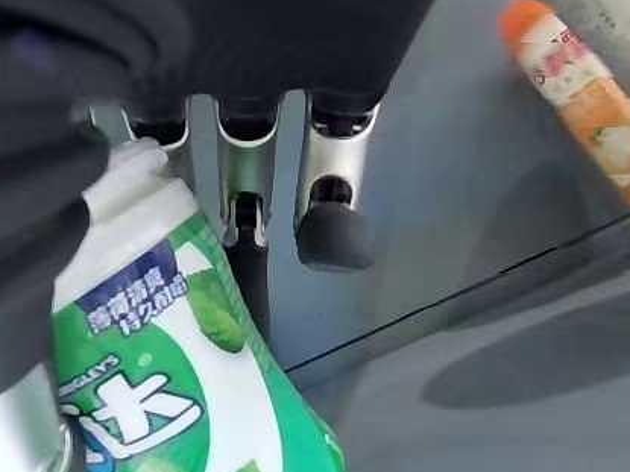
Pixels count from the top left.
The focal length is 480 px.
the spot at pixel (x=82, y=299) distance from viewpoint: 84 mm
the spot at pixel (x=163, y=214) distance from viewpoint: 93 mm
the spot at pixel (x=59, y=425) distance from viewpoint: 80 mm
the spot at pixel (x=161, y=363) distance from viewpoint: 89 mm
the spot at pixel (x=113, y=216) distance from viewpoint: 86 mm
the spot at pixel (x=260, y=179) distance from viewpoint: 146 mm
